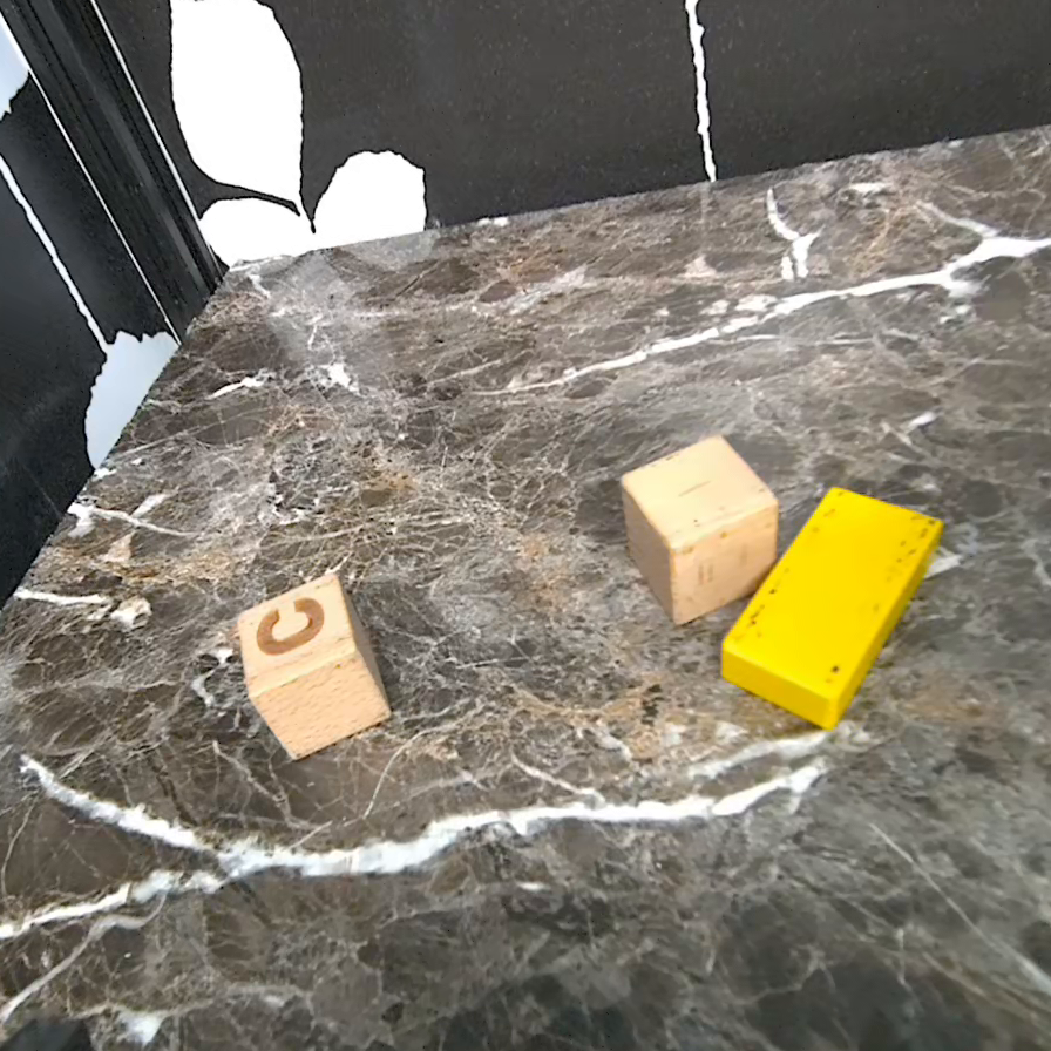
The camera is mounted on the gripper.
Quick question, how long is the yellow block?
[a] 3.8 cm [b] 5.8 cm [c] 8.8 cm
[b]
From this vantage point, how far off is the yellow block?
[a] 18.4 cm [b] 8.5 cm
[a]
